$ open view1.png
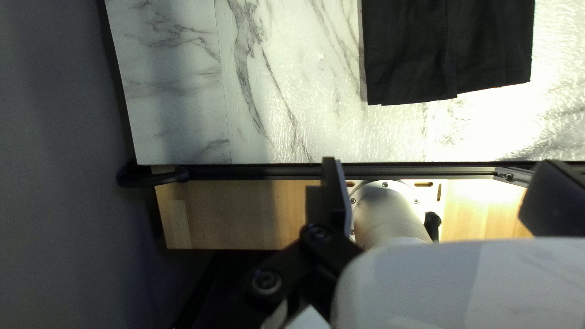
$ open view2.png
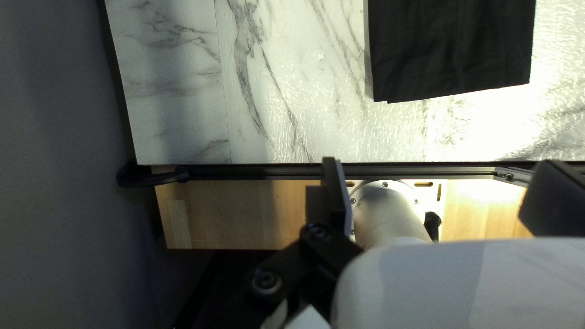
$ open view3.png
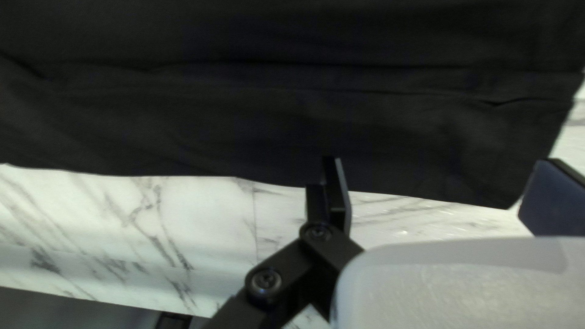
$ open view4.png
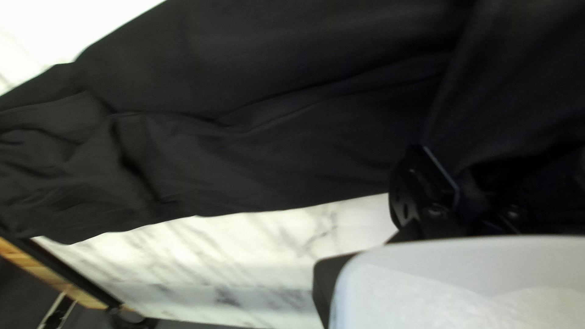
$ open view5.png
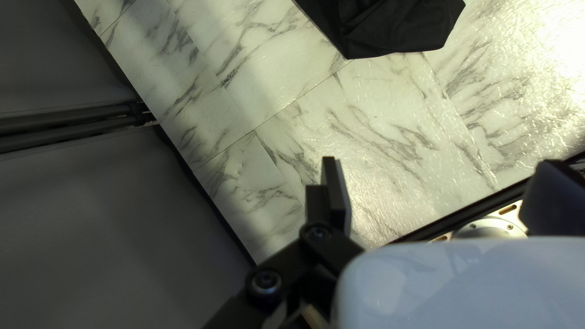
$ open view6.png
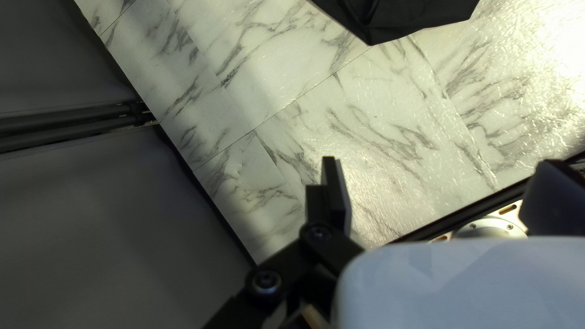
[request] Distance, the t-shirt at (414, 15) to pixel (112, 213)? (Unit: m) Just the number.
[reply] 0.523
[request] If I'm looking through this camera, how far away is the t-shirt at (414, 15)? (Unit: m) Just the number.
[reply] 0.471
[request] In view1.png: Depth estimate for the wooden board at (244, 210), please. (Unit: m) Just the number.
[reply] 0.560
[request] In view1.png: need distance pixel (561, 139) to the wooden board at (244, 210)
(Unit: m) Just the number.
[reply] 0.483
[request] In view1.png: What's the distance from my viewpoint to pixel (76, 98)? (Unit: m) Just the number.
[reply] 0.435
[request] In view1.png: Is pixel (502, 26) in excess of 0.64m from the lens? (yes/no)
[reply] no
